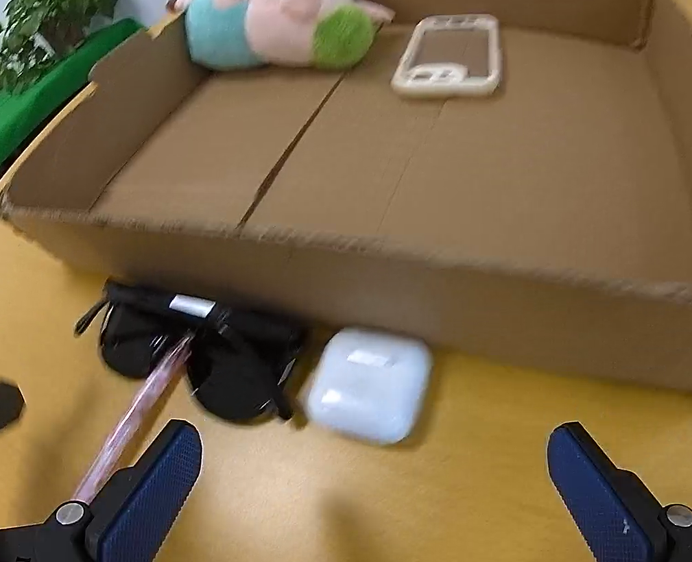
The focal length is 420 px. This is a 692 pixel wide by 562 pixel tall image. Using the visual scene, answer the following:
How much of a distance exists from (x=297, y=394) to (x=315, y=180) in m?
0.129

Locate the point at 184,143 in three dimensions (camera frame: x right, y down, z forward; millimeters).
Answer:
(-132, -112, 315)

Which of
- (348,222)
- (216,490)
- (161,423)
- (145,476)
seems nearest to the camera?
(145,476)

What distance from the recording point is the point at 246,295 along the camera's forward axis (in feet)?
0.570

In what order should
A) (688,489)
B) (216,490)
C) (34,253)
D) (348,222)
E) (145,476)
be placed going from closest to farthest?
(145,476) < (688,489) < (216,490) < (348,222) < (34,253)

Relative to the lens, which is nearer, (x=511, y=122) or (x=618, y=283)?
(x=618, y=283)

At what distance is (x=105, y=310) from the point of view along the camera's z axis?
23.8 centimetres

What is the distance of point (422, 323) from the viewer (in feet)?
0.480

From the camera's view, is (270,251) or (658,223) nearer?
(270,251)

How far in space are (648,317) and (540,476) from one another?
0.250 ft

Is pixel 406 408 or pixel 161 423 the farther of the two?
pixel 161 423

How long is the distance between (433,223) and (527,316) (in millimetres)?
99

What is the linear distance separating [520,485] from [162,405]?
16.8 centimetres

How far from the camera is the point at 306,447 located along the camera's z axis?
16.4cm

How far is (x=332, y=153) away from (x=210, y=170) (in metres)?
0.090

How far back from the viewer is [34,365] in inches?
9.08

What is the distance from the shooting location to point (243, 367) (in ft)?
0.610

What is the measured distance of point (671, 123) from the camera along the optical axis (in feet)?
0.701

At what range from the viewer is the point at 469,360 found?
6.63 inches

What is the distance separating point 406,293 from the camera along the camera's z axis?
0.423ft

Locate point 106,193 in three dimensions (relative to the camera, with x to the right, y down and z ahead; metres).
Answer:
(-0.201, -0.074, 0.308)

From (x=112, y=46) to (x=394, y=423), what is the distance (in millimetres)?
1290

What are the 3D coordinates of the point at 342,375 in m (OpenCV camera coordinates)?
(-0.002, 0.036, 0.159)
